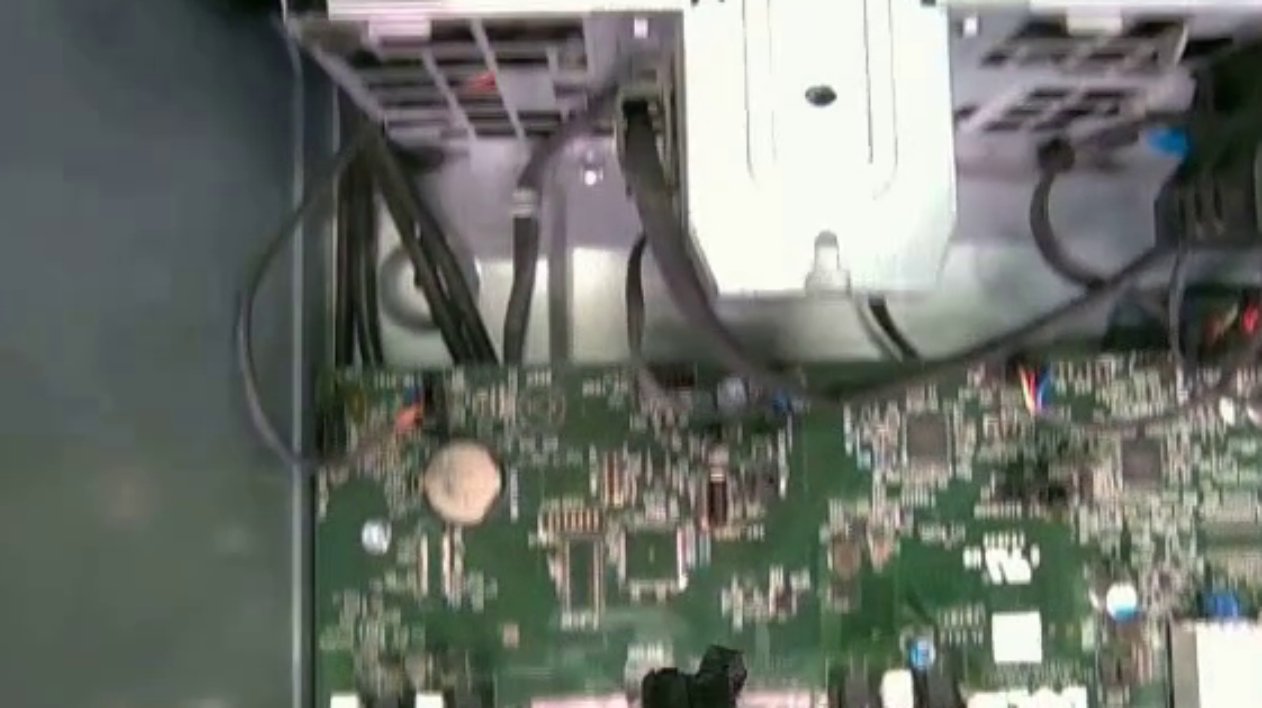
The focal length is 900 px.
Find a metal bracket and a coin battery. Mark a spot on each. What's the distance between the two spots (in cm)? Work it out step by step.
Metal bracket: at (819, 124), depth ≈ 16.0 cm
Coin battery: at (462, 482), depth ≈ 23.0 cm
Difference across the image ≈ 10.9 cm
Depth difference = 23.0 - 16.0 = 7.0 cm
Total distance = sqrt(difference across the image^2 + depth difference^2) = sqrt(10.9^2 + 7.0^2) = 13.0 cm
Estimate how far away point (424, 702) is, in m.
0.215
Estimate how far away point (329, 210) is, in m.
0.252
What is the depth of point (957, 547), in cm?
23.7
